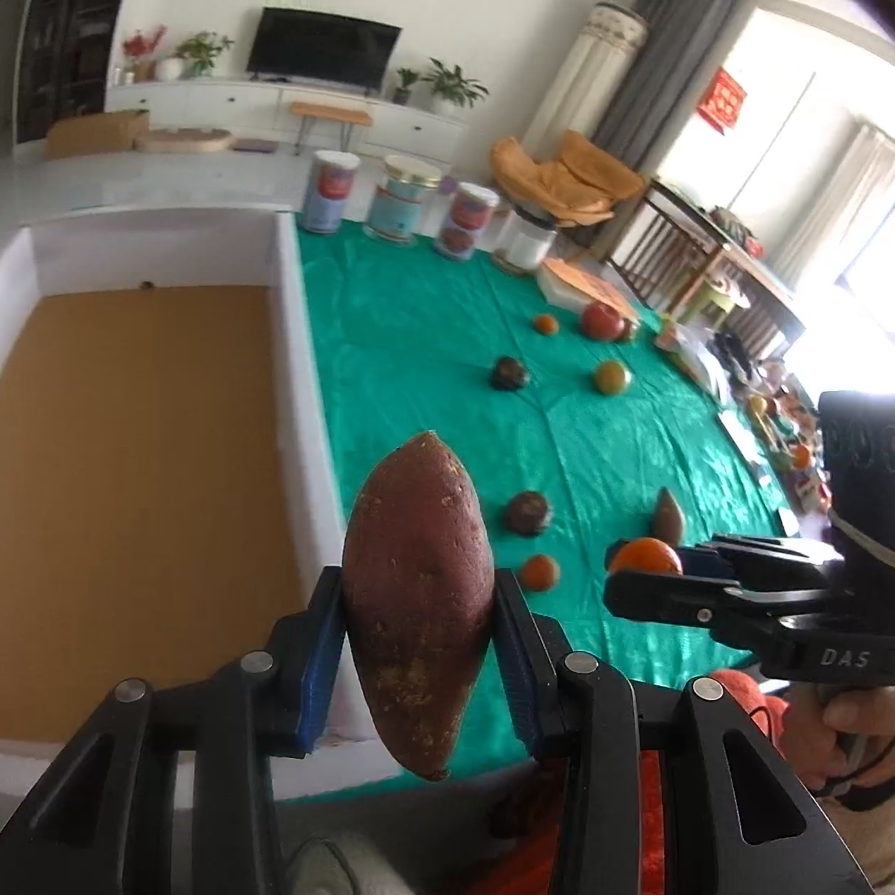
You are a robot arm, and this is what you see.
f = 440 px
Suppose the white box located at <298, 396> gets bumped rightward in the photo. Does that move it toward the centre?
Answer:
yes
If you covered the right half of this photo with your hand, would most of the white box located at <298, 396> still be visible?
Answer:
yes
